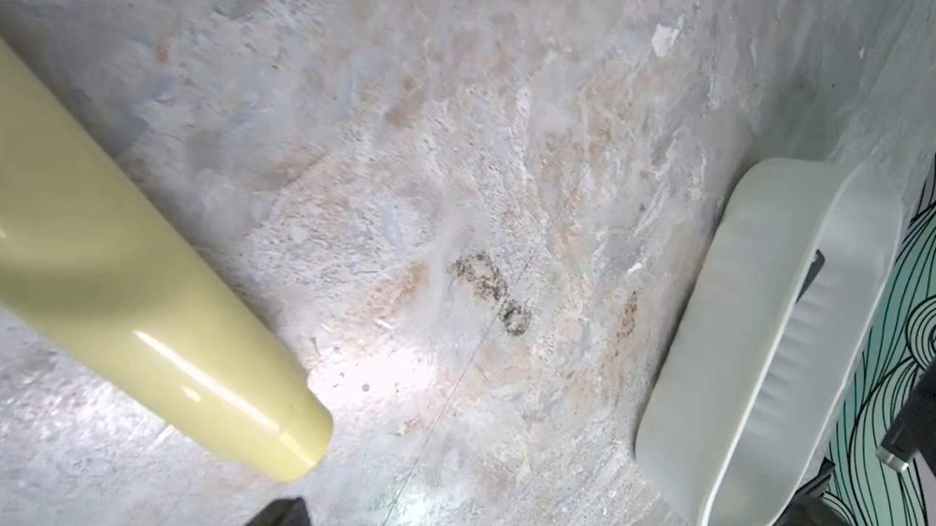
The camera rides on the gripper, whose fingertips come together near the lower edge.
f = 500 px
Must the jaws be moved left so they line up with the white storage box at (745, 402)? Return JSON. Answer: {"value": false}
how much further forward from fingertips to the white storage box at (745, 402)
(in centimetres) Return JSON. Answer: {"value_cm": 14.1}
